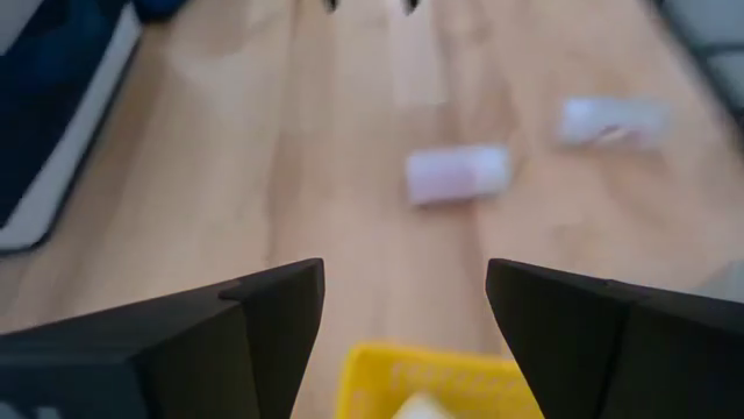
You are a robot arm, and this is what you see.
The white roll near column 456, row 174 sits 23.0 cm from the camera.
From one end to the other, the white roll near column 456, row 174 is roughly 6.5 cm.
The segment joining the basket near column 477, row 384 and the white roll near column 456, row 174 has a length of 12.1 cm.
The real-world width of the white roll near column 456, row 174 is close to 3.3 cm.
